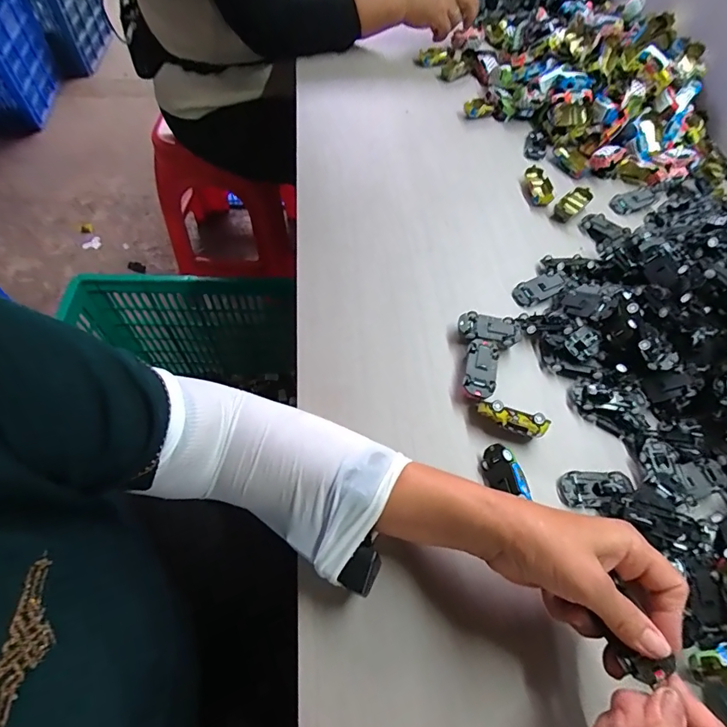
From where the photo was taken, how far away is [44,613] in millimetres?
183

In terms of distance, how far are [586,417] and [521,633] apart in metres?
0.20

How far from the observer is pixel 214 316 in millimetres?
942

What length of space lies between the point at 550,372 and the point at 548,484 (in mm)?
116

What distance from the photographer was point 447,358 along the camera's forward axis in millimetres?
434

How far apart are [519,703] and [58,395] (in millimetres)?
348

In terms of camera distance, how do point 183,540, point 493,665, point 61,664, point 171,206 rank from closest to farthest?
1. point 61,664
2. point 493,665
3. point 183,540
4. point 171,206

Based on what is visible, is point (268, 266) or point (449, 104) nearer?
point (449, 104)

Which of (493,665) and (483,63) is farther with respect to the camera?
(483,63)

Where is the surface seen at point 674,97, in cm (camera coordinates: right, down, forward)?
(44.8, -38.3, 61.2)

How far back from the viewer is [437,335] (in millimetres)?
442

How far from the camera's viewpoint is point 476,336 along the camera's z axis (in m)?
0.42

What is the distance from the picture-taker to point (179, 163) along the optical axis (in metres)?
0.96

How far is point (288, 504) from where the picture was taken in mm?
308

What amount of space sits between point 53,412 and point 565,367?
41.5 centimetres

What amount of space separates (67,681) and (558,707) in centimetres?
30.6

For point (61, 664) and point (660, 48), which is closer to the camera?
point (61, 664)

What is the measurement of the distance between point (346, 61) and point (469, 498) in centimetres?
73.8

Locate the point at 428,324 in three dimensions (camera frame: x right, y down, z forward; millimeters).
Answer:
(68, -41, 444)

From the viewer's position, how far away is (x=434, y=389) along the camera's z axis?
16.33 inches

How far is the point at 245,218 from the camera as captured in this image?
1501 mm

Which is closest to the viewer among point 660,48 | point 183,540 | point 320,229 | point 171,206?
point 183,540

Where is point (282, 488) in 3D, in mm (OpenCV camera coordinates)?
(-58, 89, 305)
